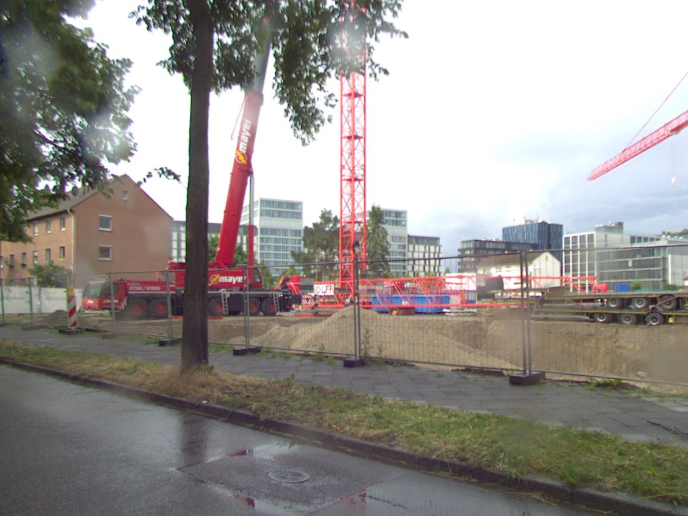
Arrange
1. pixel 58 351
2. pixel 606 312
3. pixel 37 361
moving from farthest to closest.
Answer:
1. pixel 606 312
2. pixel 58 351
3. pixel 37 361

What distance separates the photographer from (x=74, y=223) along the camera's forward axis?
5342cm

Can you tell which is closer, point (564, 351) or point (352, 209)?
point (564, 351)

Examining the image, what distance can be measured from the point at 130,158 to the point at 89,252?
3841cm

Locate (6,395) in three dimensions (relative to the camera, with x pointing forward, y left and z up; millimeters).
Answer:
(8845, 5086, -2025)

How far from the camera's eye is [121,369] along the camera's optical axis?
10.4m

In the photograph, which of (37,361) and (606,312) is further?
(606,312)

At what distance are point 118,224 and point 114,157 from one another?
128ft

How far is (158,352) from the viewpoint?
47.0ft

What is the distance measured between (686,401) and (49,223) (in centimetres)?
5615

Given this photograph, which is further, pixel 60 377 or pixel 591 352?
pixel 591 352

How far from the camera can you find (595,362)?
29638 mm

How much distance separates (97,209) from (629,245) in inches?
2145

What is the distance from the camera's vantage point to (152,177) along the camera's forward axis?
9.04 meters

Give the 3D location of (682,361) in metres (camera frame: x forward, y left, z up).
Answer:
(27.15, -16.43, -4.86)

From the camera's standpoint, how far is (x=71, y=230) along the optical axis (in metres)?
53.8

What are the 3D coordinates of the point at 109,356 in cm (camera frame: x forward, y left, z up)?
(1317, 527, -218)

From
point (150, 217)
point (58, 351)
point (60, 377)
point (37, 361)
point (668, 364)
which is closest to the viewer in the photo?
point (60, 377)

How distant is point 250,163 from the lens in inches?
1778

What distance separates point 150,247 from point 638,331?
45.4 m

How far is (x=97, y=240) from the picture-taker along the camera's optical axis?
54718mm

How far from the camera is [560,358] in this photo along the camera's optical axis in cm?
3073

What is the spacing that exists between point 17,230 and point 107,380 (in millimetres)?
22845
